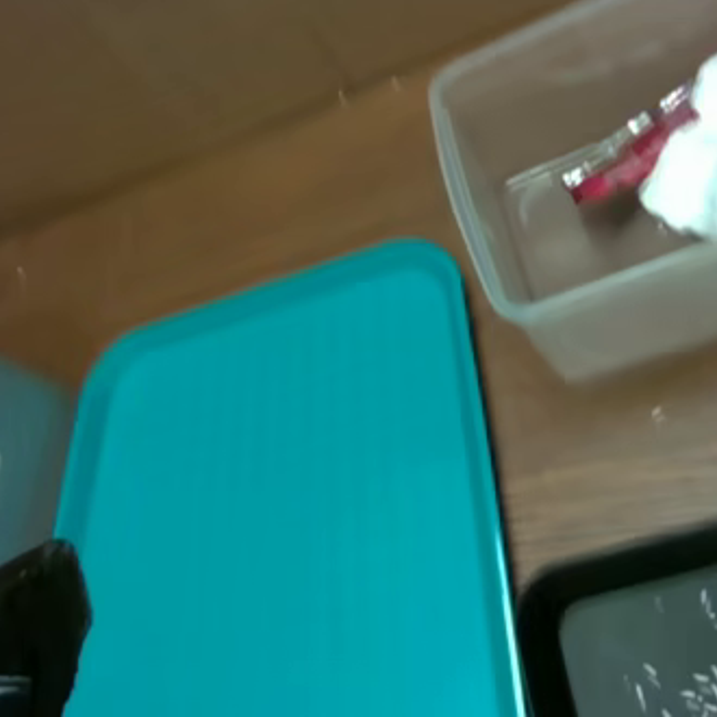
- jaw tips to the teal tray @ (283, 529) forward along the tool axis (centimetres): 26
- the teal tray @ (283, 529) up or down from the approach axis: down
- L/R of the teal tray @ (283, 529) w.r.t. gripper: left
